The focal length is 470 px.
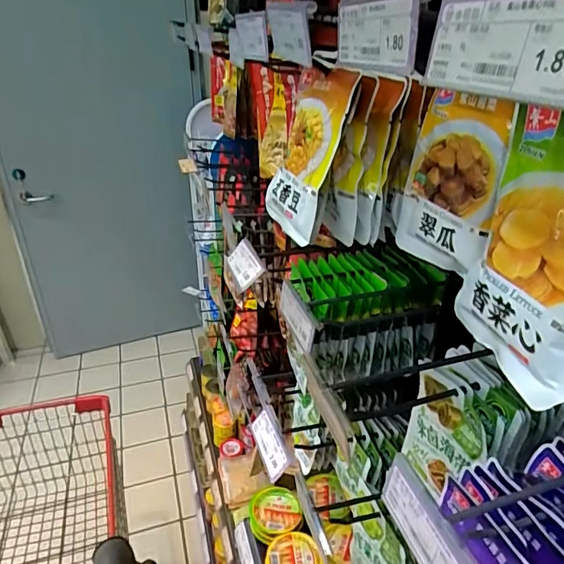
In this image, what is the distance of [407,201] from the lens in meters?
0.424

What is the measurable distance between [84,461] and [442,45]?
1.359 meters

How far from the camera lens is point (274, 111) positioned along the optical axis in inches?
40.97

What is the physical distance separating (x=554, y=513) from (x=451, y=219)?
23.0 centimetres

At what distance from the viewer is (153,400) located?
2223mm

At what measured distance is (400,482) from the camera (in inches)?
13.02

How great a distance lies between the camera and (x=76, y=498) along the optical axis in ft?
4.216

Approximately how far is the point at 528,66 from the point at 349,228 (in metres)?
0.260

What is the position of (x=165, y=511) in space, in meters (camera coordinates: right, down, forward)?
(-0.436, 0.859, 1.742)

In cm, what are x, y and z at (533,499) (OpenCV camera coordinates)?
(18.5, 16.1, 34.2)

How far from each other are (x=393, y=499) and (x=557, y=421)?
213 mm

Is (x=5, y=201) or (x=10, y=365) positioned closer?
(x=5, y=201)

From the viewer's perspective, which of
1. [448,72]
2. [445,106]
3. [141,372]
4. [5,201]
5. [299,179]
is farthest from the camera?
[141,372]

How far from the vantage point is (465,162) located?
352 mm

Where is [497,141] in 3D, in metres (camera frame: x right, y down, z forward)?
(0.151, -0.098, 0.326)

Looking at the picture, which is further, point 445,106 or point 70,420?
point 70,420

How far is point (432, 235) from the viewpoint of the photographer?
0.394m

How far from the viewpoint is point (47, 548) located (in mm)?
1253

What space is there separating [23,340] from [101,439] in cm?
144.2

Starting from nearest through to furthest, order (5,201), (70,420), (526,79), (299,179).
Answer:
(526,79) → (299,179) → (70,420) → (5,201)

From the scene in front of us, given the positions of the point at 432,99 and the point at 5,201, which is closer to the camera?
the point at 432,99

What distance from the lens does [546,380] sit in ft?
0.797

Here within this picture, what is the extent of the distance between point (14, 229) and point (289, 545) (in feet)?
6.442
